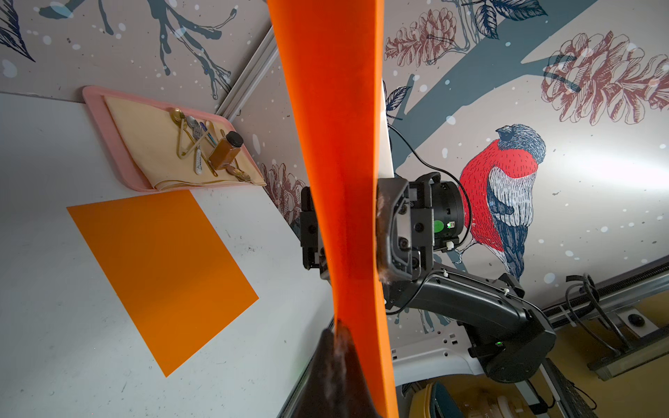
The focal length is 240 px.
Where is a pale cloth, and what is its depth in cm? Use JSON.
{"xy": [147, 128], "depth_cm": 55.9}
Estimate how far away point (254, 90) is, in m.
0.783
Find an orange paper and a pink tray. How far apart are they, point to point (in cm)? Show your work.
Orange paper: at (179, 283), depth ≈ 43.0 cm
Pink tray: at (133, 177), depth ≈ 47.1 cm
Gap across the image ≈ 22.1 cm
Depth gap = 47.1 - 43.0 = 4.1 cm
Straight-line distance = √(gap across the image² + depth gap²) = √(22.1² + 4.1²) = 22.5 cm
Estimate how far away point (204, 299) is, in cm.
44.6
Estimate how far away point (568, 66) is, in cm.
49.3
